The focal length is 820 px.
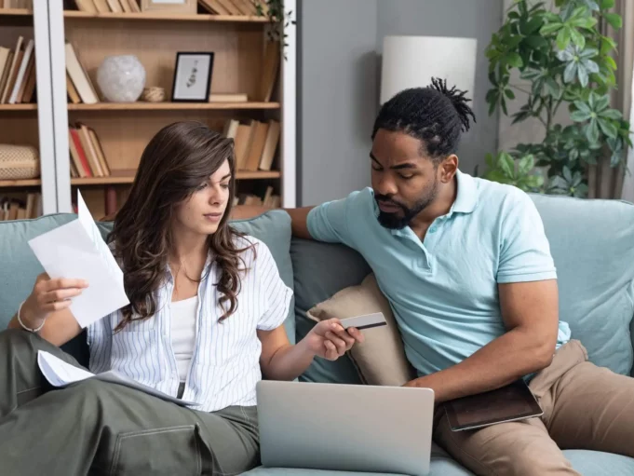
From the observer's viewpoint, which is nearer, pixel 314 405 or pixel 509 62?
pixel 314 405

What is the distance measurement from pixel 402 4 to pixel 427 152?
2.39m

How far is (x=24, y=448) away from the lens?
136 cm

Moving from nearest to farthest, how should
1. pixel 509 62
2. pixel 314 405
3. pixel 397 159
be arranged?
pixel 314 405, pixel 397 159, pixel 509 62

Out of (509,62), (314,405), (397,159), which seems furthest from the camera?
(509,62)

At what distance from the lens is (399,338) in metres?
1.91

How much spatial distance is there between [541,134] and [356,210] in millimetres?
2318

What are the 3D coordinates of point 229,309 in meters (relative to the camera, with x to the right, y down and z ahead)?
(-0.18, 0.15, 1.71)

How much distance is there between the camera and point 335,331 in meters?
1.59

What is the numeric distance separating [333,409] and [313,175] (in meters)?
2.42

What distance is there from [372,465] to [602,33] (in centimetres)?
260

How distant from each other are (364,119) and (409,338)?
2130mm

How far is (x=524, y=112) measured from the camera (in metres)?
3.65

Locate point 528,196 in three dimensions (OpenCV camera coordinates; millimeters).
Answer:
(511, -101, 1994)

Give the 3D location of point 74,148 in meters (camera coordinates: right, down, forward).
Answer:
(-1.01, -0.37, 3.45)

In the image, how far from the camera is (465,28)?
411 cm

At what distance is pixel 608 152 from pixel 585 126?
228mm

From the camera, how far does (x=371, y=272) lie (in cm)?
201

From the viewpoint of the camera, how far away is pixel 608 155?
3.44 m

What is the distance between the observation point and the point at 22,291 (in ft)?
5.80

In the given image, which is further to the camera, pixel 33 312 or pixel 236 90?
pixel 236 90

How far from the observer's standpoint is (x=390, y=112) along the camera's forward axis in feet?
6.03

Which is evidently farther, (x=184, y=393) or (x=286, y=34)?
(x=286, y=34)
